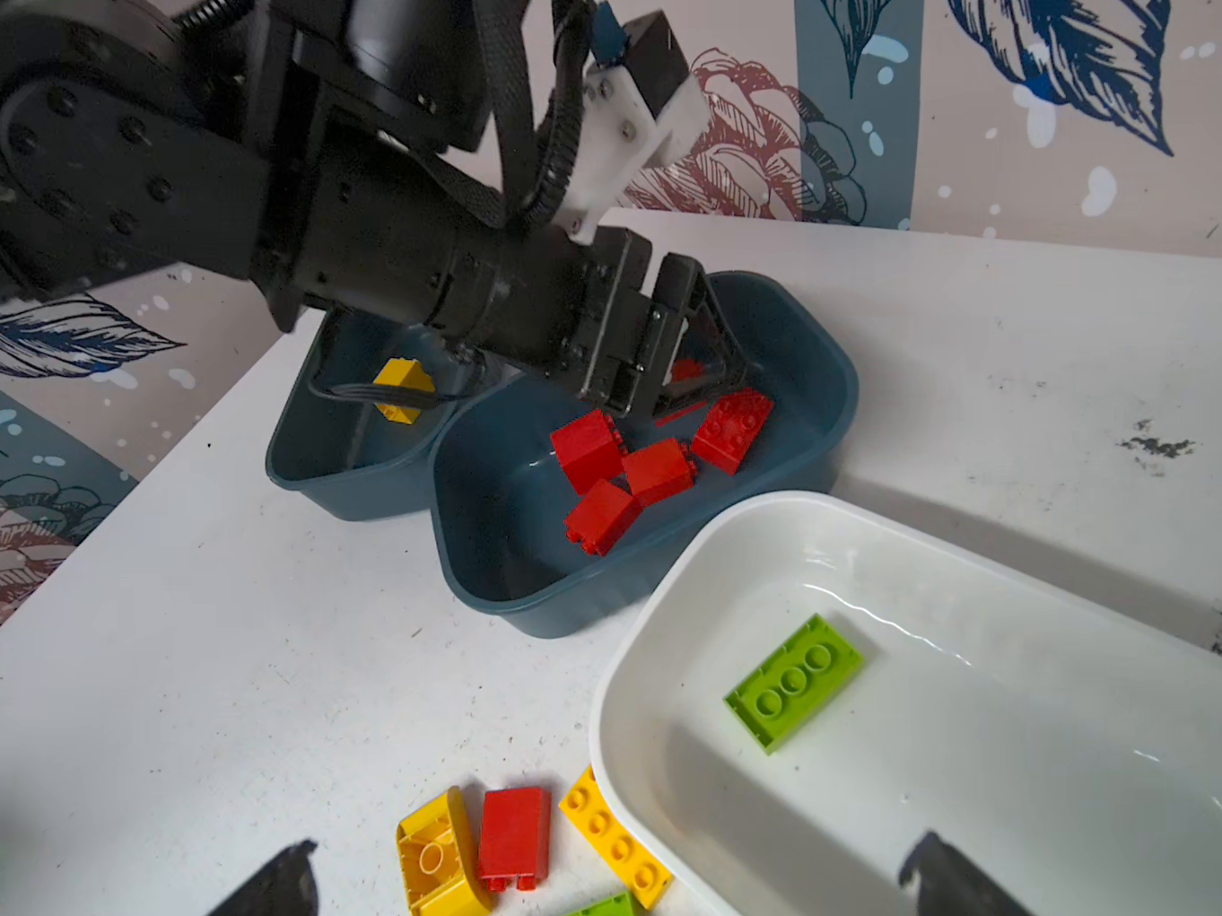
Prompt: If a plate must go to the left of both the yellow lego seen at (x=581, y=805) and the green lego seen at (x=803, y=675) in the image, which one must it go beside, the yellow lego seen at (x=581, y=805) or the green lego seen at (x=803, y=675)? Answer in JSON.
Response: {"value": "the yellow lego"}

Prompt: Which way, left or right in the camera's view, would the red plastic brick seen at (x=516, y=809) move if kicked on the side turned away from the green lego seen at (x=803, y=675)? Answer in JSON.
Response: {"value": "right"}

